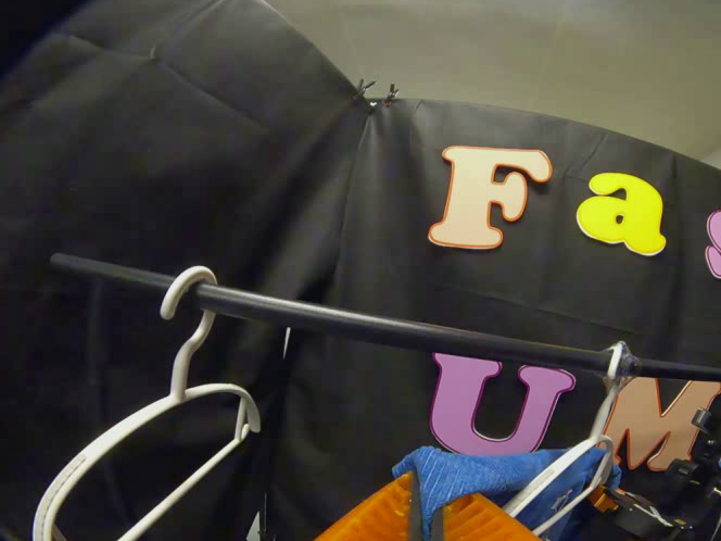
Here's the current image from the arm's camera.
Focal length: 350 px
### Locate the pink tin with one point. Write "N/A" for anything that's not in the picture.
N/A

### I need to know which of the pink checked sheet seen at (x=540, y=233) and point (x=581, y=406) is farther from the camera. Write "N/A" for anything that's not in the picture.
N/A

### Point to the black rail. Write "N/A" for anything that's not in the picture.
(x=383, y=327)

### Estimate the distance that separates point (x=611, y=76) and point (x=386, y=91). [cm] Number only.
119.4

